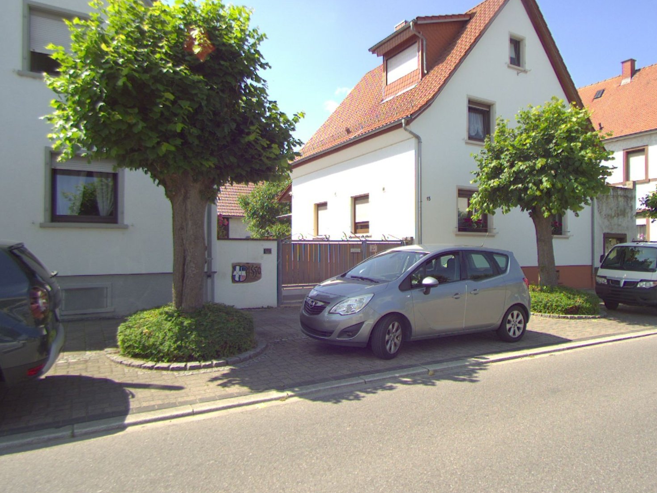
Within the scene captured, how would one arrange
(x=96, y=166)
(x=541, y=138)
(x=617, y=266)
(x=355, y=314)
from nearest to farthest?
(x=355, y=314)
(x=96, y=166)
(x=541, y=138)
(x=617, y=266)

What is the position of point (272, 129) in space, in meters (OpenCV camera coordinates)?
(-0.90, -1.81, 7.08)

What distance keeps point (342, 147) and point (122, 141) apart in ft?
36.7

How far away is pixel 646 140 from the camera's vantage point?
72.4 ft

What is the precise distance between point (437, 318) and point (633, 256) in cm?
825

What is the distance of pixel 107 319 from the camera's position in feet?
27.4

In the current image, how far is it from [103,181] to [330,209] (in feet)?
30.5

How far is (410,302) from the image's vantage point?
6495mm

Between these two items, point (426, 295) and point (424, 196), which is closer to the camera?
point (426, 295)

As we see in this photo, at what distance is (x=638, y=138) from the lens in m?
22.7

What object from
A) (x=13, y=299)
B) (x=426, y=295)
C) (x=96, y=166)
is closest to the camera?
(x=13, y=299)

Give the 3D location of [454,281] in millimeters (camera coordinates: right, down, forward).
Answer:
(1979, 526, 6911)

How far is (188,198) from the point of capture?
640 centimetres

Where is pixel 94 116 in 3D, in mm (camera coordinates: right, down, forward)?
(-2902, -1549, 5464)

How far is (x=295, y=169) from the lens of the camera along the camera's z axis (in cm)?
1994

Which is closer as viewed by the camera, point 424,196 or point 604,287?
point 604,287

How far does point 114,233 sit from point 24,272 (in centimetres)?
534

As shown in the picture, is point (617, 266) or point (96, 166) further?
point (617, 266)

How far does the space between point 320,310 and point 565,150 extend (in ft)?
22.9

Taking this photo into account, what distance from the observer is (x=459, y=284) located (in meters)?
6.83

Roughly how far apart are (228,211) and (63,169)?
2997 cm

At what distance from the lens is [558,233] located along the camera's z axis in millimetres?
16563

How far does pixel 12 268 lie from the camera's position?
12.8 ft
